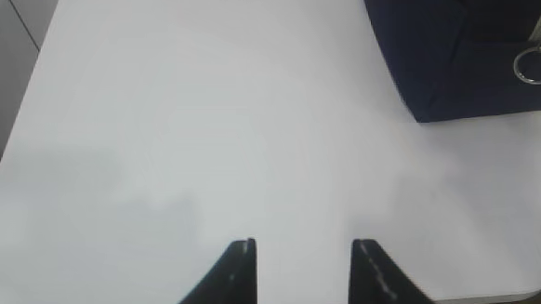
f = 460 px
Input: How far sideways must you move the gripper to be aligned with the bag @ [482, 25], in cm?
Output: Right 12.6 centimetres.
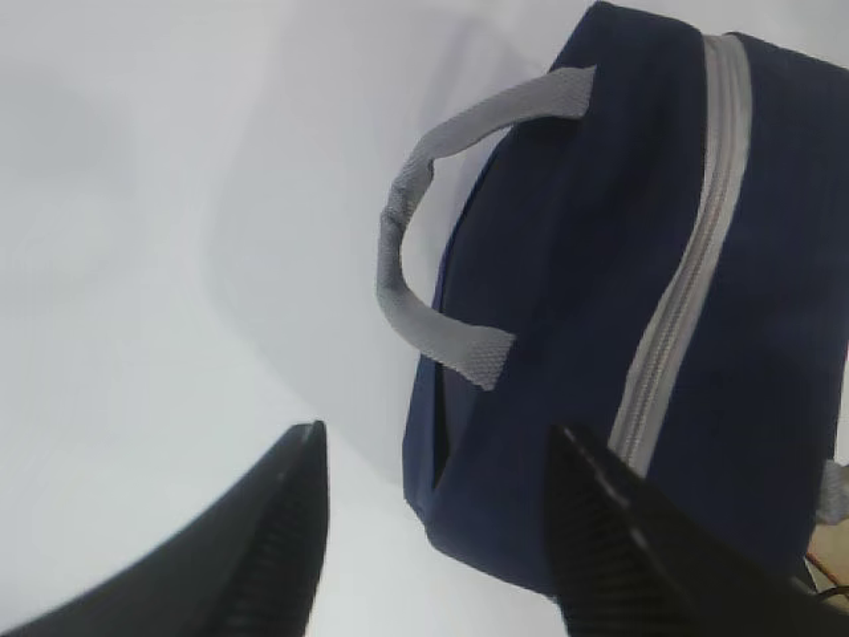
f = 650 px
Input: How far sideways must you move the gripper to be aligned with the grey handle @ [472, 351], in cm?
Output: Right 1.3 centimetres.
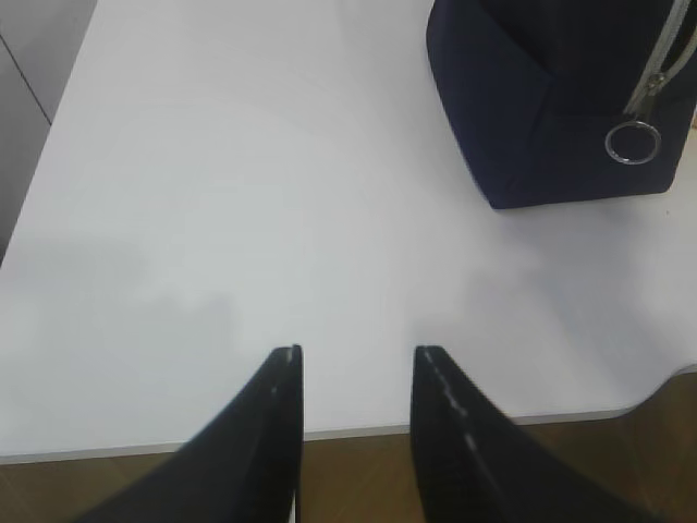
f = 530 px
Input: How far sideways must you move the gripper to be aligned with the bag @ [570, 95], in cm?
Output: Right 12.8 centimetres.
